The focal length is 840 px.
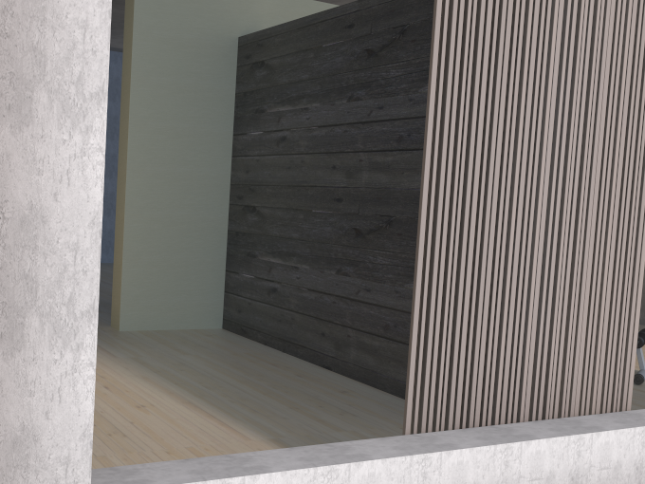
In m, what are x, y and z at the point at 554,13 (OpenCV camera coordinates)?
(0.80, -0.78, 2.93)

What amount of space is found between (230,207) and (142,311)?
0.99 metres

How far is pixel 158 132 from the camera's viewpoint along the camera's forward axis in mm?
5900

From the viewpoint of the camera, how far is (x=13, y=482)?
1.88 m

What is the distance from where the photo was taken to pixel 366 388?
4.55m

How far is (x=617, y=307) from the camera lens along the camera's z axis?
323cm

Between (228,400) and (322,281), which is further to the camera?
(322,281)

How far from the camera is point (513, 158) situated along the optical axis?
2915 mm

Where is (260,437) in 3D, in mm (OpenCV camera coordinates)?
(-260, 814, 3485)

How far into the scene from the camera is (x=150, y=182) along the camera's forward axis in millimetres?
5894

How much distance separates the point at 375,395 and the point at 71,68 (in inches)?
114

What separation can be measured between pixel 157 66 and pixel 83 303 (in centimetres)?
420

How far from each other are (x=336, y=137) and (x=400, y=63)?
0.69m

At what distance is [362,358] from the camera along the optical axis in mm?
4680

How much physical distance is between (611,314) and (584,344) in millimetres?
161

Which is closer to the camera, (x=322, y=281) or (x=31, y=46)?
(x=31, y=46)

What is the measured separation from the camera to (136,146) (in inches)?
229

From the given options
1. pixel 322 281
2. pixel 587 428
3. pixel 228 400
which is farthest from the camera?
pixel 322 281

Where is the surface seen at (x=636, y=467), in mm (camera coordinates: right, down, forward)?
(1134, 813, 3033)

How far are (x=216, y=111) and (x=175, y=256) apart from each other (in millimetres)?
1093

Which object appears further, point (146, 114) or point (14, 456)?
point (146, 114)

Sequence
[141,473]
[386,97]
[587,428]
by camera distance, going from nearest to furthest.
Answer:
1. [141,473]
2. [587,428]
3. [386,97]

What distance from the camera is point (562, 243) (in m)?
3.03
